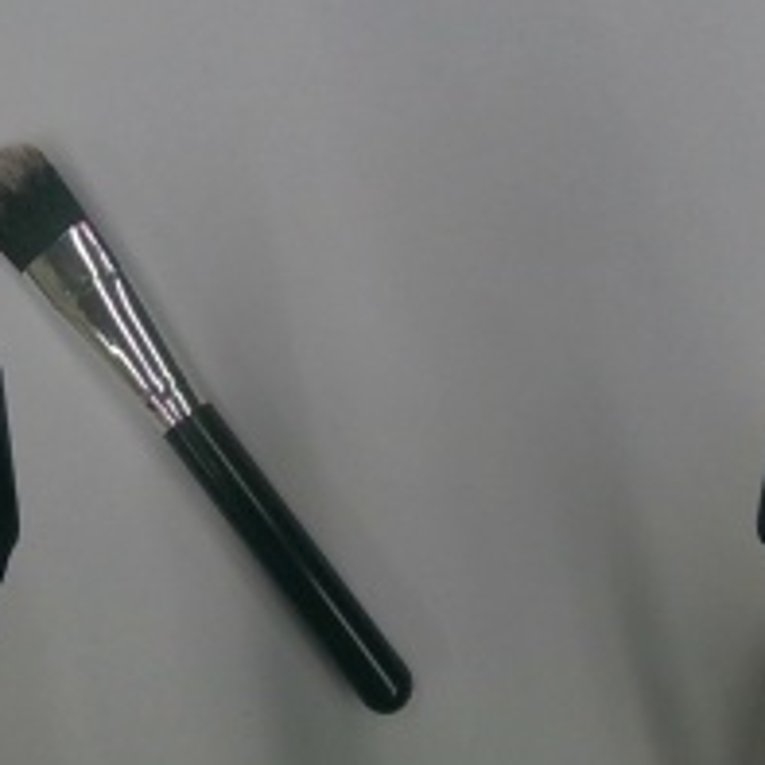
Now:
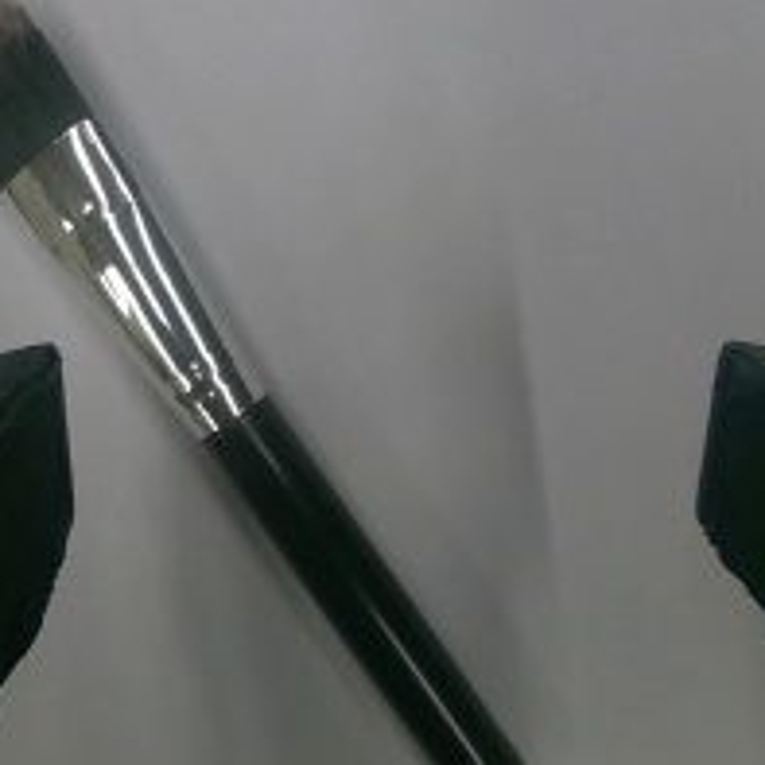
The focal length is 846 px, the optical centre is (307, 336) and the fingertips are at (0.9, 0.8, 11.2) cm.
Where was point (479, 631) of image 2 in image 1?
[377, 576]
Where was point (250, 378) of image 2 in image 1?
[196, 390]
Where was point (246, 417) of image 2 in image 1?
[196, 416]
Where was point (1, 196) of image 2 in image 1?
[22, 275]
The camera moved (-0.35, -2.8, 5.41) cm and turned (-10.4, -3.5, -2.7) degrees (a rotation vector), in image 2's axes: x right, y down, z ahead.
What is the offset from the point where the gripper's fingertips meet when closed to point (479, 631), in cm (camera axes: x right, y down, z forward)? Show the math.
Match in image 1: (377, 576)
Lens distortion: small
With the camera's turn undone = (377, 576) rotated by (10.4, 3.5, 2.7) degrees = (419, 422)
Disparity in y = 422 - 631 = -209 px
Pixels from centre = 422 - 336 = 86 px
Depth = (focal length * move down - pixels from centre * move ahead) / disparity = (846 * (-2.8) - 86 * 5.41) / (-209) = (-2368.8 - 465.26) / (-209) = -2834.06 / (-209) = 13.6 cm
Right of the camera = (x - centre x) * depth / focal length = (479 - 307) * 13.6 / 846 = 2.8 cm
Down from the camera = (y - centre y) * depth / focal length = (631 - 336) * 13.6 / 846 = 4.7 cm
Offset = (right, down, depth) - fingertips = (2.8, 4.7, 13.6) - (0.9, 0.8, 11.2) = (1.9, 3.9, 2.4) cm
Between the fingers? no
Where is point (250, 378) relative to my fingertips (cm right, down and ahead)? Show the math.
Match in image 1: (196, 390)
Lens distortion: small
With the camera's turn undone = (196, 390) rotated by (10.4, 3.5, 2.7) degrees = (249, 232)
Disparity in y = 232 - 378 = -146 px
Pixels from centre = 232 - 336 = -104 px
Depth = (focal length * move down - pixels from centre * move ahead) / disparity = (846 * (-2.8) - (-104) * 5.41) / (-146) = (-2368.8 - (-562.64)) / (-146) = -1806.16 / (-146) = 12.4 cm
Right of the camera = (x - centre x) * depth / focal length = (250 - 307) * 12.4 / 846 = -0.8 cm
Down from the camera = (y - centre y) * depth / focal length = (378 - 336) * 12.4 / 846 = 0.6 cm
Offset = (right, down, depth) - fingertips = (-0.8, 0.6, 12.4) - (0.9, 0.8, 11.2) = (-1.7, -0.2, 1.2) cm
Between the fingers? maybe
